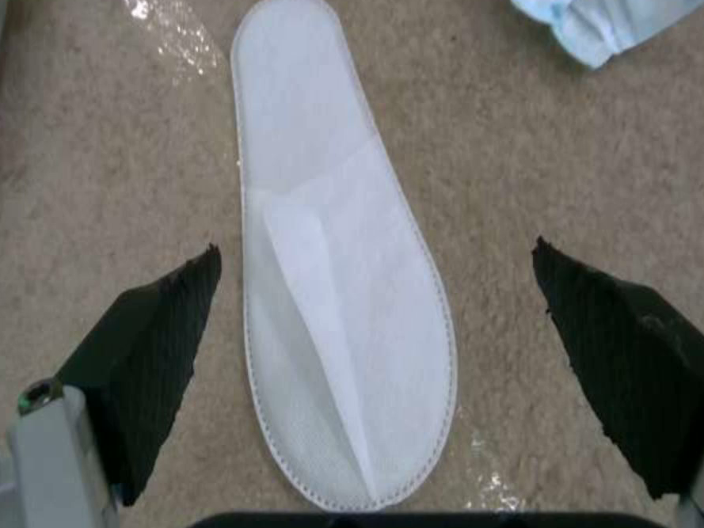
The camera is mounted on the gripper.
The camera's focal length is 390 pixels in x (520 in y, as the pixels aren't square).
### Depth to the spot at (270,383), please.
19.8 centimeters

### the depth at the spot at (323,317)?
20.0 centimeters

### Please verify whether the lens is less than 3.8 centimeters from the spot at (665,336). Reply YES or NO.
NO

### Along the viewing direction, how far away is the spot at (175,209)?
24.8 centimeters

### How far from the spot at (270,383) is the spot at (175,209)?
11.4 centimeters

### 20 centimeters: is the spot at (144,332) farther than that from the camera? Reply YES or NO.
NO

